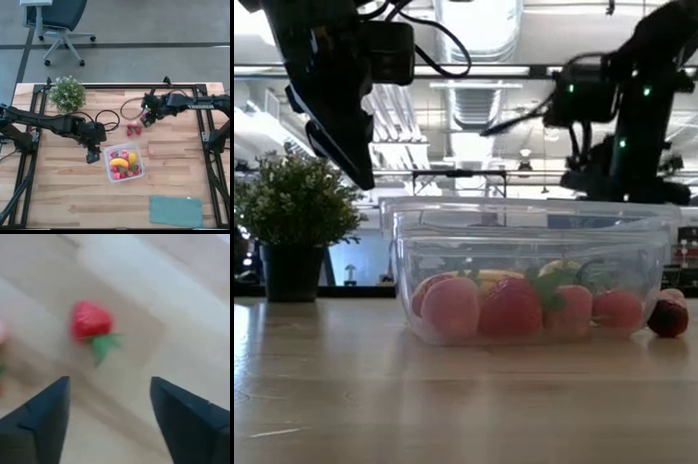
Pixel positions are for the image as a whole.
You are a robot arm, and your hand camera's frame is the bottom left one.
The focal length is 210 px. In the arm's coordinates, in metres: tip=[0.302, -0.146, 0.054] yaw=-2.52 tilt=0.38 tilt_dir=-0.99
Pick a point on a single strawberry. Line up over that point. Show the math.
Single strawberry: pixel (90, 320)
Where the gripper would land: (107, 374)
Offset right in the image ~ -0.013 m
Offset up in the image ~ 0.040 m
Image right, in the arm's axes = (cos(yaw), sin(yaw)) = (cos(-2.52), sin(-2.52)) = (-0.813, -0.582)
Image up, in the arm's axes = (-sin(yaw), cos(yaw)) = (0.582, -0.813)
Move = offset right * image right + offset up * image up = -0.013 * (-0.813, -0.582) + 0.040 * (0.582, -0.813) = (0.034, -0.025) m
New position = tip + move = (0.302, -0.146) + (0.034, -0.025) = (0.336, -0.171) m
Length of the move = sqrt(0.034**2 + (-0.025)**2) = 0.042 m
Lined up to begin with (within 0.02 m)? 0.042 >= 0.02, so no
